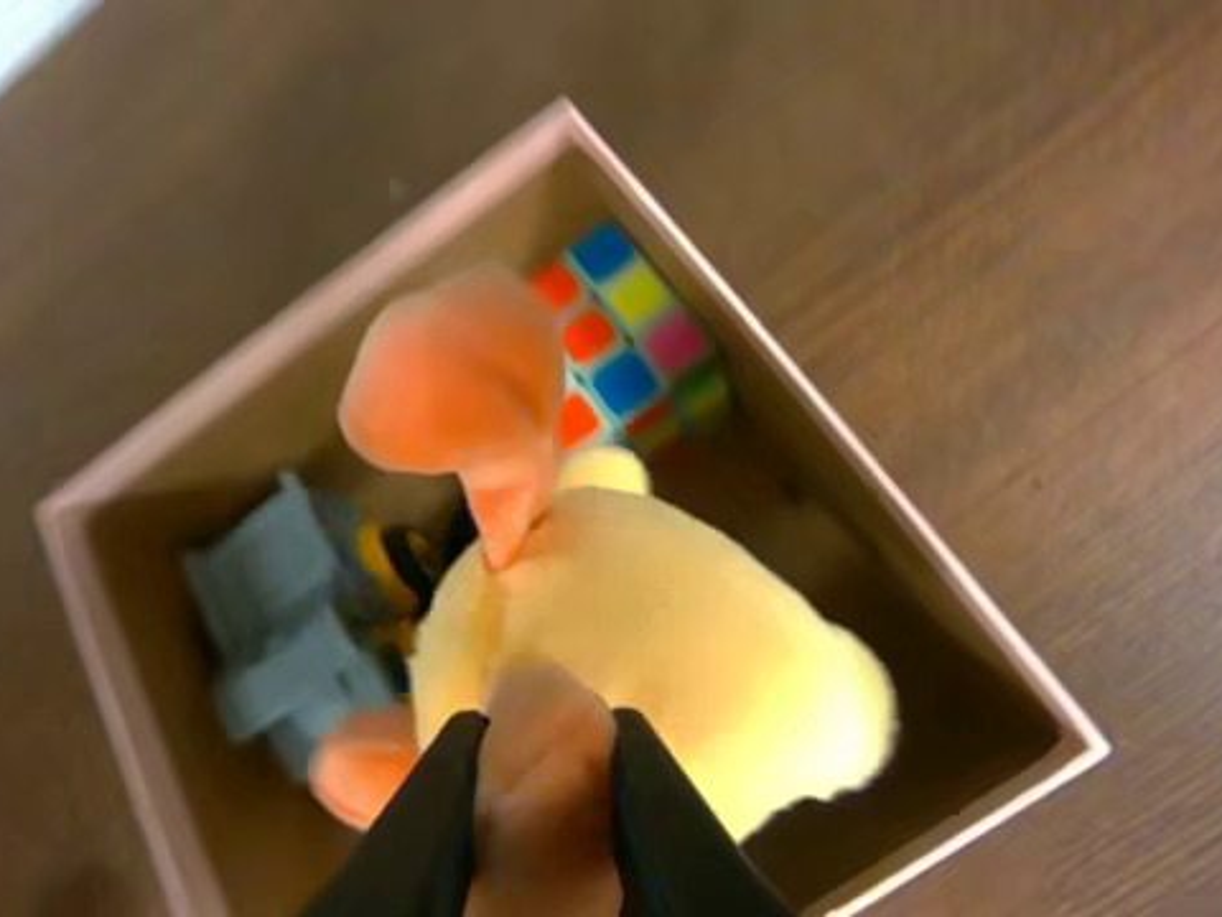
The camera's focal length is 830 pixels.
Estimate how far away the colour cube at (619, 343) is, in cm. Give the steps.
Real size ≈ 6.6 cm
Edges: (582, 239), (656, 446)
Size in the image = √((656 - 582)² + (446 - 239)²) = 220 px
Depth = focal length · real size / size in the image = 830 · 6.6 / 220 = 24.9 cm
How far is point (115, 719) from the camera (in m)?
0.209
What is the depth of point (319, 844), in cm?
23.6
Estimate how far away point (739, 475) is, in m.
0.275
